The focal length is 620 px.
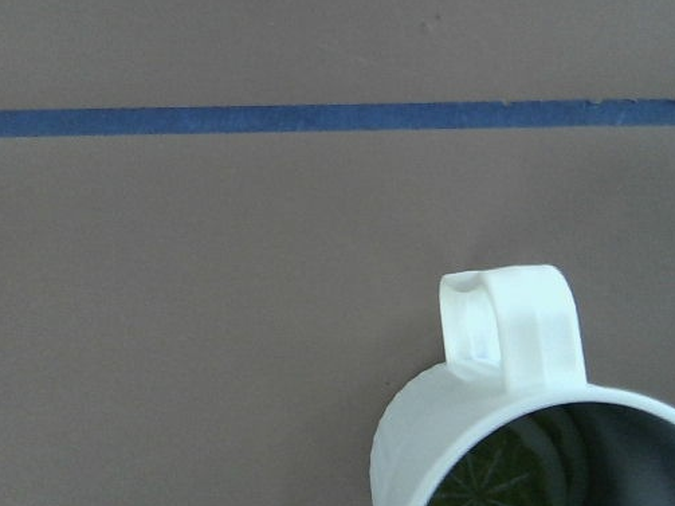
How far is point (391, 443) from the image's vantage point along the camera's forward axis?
0.20m

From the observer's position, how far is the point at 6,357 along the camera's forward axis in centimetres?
22.6

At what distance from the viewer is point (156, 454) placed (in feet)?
0.73

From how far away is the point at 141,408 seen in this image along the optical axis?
0.22 m

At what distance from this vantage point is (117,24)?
0.23 meters

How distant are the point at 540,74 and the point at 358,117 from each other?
0.07 metres

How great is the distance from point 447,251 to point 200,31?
0.12 meters

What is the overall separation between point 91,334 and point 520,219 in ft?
0.52

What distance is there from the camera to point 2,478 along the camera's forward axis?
22.4 centimetres

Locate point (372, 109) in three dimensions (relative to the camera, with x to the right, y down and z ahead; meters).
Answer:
(0.013, -0.052, 0.227)

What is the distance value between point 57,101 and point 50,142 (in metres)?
0.01

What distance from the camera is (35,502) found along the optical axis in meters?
0.22

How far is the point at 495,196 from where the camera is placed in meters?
0.23

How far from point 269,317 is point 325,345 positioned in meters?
0.02

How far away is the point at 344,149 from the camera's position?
0.23m

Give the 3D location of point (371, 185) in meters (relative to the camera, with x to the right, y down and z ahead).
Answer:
(0.012, -0.024, 0.226)

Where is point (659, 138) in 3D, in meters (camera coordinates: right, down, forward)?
(0.118, -0.042, 0.224)

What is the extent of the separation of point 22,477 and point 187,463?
5.9 cm
